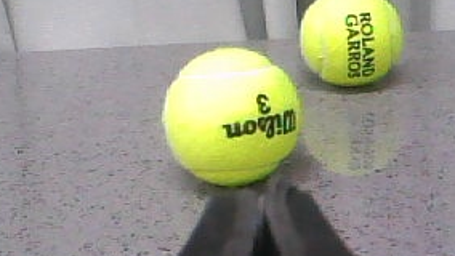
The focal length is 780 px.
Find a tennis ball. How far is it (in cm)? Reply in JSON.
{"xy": [231, 112], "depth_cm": 36.6}
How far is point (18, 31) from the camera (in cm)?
68.6
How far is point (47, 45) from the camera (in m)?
0.69
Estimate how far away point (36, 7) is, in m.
0.68
